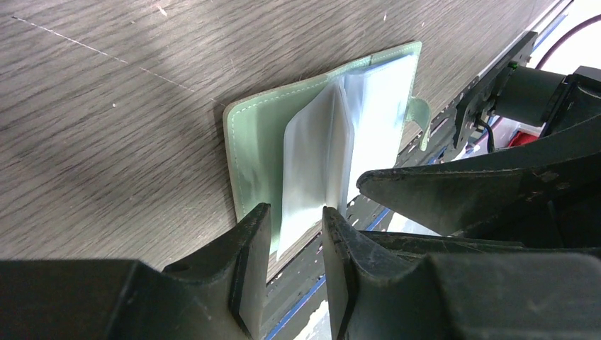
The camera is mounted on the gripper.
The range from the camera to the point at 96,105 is 9.2 cm.
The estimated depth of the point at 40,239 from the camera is 9.7 cm.
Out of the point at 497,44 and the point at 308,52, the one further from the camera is the point at 497,44.
